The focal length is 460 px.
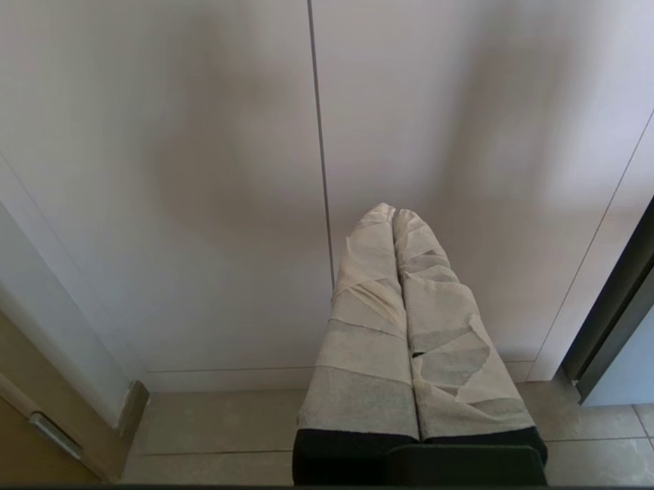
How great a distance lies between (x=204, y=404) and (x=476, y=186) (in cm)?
82.0

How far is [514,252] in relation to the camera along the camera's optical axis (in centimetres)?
79.2

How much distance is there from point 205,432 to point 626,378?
939mm

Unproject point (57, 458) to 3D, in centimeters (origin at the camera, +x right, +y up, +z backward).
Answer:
(-46.6, -37.1, -81.5)

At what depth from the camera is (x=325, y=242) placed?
775 mm

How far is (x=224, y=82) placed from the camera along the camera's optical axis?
577 mm

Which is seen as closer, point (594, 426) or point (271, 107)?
point (271, 107)

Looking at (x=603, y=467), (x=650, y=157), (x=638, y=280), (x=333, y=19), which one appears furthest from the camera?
(x=603, y=467)

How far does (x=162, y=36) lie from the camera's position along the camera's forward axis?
53.8 centimetres

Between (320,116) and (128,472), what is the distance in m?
0.884

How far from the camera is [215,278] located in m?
0.834

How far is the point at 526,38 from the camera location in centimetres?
53.5

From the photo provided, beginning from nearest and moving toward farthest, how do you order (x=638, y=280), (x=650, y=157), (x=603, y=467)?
(x=650, y=157), (x=638, y=280), (x=603, y=467)

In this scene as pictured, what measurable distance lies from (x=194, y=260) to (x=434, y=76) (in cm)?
48.9

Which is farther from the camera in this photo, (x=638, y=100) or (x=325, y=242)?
(x=325, y=242)

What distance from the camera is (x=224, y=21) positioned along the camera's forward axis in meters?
0.527

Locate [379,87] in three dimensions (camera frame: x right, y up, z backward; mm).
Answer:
(65, 200, -581)

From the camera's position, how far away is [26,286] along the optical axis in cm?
74.0

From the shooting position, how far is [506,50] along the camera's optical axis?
54.6 cm

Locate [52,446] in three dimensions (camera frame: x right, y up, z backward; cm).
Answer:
(-46.8, -34.4, -80.3)

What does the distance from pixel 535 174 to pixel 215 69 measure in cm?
47.3

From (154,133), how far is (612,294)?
87.1 centimetres
